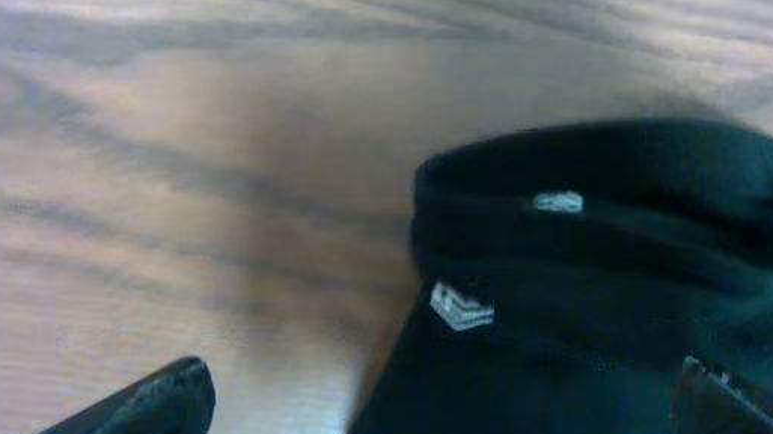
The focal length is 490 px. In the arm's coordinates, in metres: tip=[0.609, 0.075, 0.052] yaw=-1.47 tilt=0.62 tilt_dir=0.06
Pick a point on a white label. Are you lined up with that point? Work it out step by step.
White label: pixel (460, 308)
Going straight down, the gripper lands at: (437, 356)
Error right in the picture ~ 0.006 m
Error up in the picture ~ 0.013 m
Picture right, in the arm's axes = (cos(yaw), sin(yaw)) = (cos(-1.47), sin(-1.47)) = (0.101, -0.995)
Picture up, in the arm's axes = (-sin(yaw), cos(yaw)) = (0.995, 0.101)
Move = error right * picture right + error up * picture up = 0.006 * (0.101, -0.995) + 0.013 * (0.995, 0.101) = (0.014, -0.005) m
Target = tip + move = (0.609, 0.075) + (0.014, -0.005) = (0.623, 0.070) m
Length of the move = sqrt(0.014**2 + (-0.005)**2) = 0.015 m
Lined up (within 0.02 m)? 0.015 < 0.02, so yes
